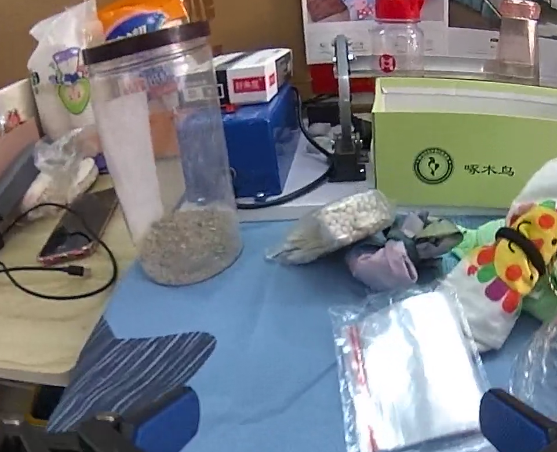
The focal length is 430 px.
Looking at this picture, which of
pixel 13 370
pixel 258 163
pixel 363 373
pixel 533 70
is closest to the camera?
pixel 363 373

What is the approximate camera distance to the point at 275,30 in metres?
0.597

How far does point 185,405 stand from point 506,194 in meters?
0.334

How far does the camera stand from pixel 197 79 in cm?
28.7

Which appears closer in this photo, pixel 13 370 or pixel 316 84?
pixel 13 370

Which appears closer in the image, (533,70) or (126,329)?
(126,329)

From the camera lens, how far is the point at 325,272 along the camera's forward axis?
0.333 metres

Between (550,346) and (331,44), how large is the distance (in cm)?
52.1

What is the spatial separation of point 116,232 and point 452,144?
35.3 centimetres

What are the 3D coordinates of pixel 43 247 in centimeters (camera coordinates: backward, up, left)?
(-44.3, -1.6, 27.1)

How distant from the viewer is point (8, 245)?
495mm

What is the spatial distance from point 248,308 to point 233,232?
0.248 ft

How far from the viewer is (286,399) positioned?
235mm

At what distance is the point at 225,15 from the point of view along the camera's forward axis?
0.590 meters

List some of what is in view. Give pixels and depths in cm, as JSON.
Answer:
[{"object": "zip bag", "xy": [408, 371], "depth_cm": 22.1}]

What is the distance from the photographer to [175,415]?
116 mm

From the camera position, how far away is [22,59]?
2.095 feet

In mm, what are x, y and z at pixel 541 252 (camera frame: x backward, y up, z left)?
(-230, -12, -160)
